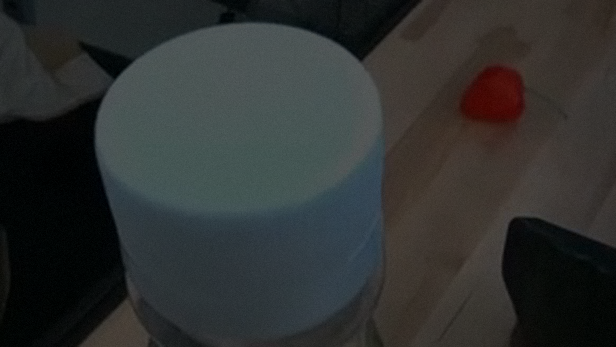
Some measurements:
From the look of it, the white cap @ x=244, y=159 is 2.6 in from the camera.
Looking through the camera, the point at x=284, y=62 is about 2.9 in away.
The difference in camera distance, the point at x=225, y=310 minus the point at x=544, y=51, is -18.2 in.
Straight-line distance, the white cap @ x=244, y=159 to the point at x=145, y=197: 0.4 in.
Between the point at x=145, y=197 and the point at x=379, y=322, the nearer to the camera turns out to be the point at x=145, y=197.
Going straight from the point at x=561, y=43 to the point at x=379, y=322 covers 11.0 in.
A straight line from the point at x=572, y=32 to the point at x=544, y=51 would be 1.3 in long.
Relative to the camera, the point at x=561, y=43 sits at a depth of 21.2 in.
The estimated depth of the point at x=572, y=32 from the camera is 21.6 in.
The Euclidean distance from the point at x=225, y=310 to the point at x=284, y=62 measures 1.1 in.
